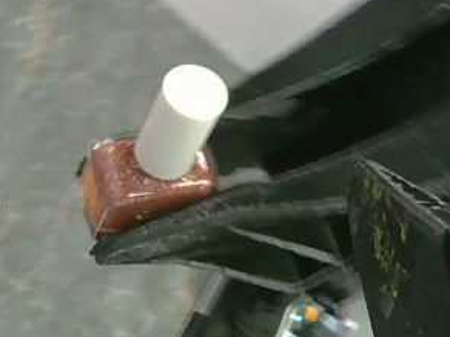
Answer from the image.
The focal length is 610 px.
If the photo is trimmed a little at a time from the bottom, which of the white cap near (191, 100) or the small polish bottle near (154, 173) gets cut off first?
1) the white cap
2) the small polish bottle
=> 2
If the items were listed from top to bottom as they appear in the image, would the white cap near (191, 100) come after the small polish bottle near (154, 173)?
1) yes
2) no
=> 2
